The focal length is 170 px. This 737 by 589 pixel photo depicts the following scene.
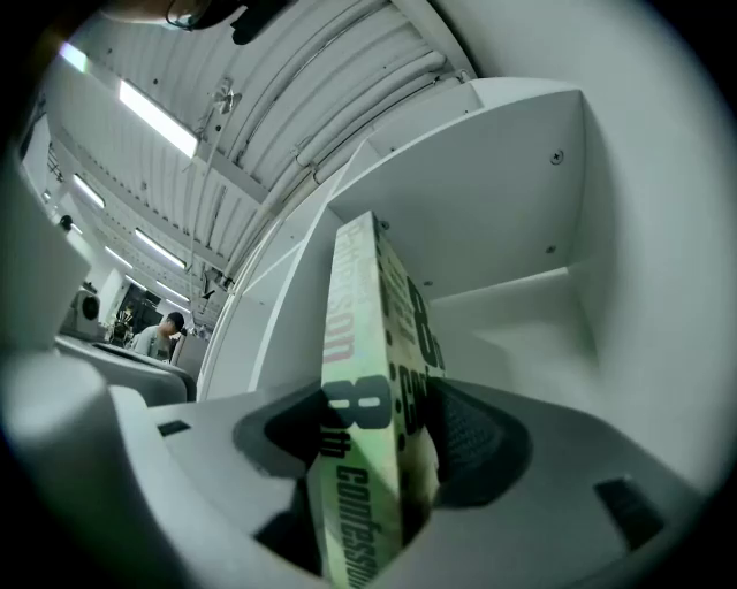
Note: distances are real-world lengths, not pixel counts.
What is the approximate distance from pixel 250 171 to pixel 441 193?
6.563ft

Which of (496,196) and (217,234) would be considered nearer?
(496,196)

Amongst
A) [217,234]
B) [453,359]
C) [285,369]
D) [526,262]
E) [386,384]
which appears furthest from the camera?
[217,234]

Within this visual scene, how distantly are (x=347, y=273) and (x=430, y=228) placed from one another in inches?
4.72

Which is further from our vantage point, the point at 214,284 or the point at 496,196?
the point at 214,284

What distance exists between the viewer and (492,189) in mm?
127

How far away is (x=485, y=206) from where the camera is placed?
5.64 inches

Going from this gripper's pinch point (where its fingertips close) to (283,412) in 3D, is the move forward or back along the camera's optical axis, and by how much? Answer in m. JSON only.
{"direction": "back", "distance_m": 0.052}

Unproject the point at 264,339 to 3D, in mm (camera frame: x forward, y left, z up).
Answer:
(103, 73, -32)

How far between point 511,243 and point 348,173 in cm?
23.5

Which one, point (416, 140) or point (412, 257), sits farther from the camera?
point (412, 257)

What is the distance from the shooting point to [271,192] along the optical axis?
3.564ft

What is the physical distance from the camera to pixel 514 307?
223 millimetres

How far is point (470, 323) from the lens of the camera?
257mm

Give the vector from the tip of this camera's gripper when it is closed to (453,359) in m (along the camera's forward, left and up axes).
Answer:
(0.143, -0.134, -0.053)

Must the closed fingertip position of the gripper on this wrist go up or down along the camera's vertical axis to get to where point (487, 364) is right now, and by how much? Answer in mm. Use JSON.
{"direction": "down", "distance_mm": 51}

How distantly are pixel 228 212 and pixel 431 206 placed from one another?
2584 mm

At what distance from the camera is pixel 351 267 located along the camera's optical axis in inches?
4.34

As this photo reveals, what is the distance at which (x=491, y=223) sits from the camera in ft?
0.52

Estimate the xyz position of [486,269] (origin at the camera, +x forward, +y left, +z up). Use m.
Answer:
(0.220, -0.162, 0.032)

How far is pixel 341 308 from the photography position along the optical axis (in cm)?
9.9

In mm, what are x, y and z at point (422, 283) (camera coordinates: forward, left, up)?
(267, -78, 14)

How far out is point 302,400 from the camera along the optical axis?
0.210 feet

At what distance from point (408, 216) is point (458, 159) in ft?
0.24

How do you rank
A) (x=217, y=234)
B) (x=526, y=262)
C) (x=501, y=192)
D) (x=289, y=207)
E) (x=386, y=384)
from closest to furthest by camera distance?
(x=386, y=384) < (x=501, y=192) < (x=526, y=262) < (x=289, y=207) < (x=217, y=234)

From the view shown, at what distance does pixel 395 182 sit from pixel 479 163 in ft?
0.24

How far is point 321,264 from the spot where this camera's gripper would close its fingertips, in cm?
9.5
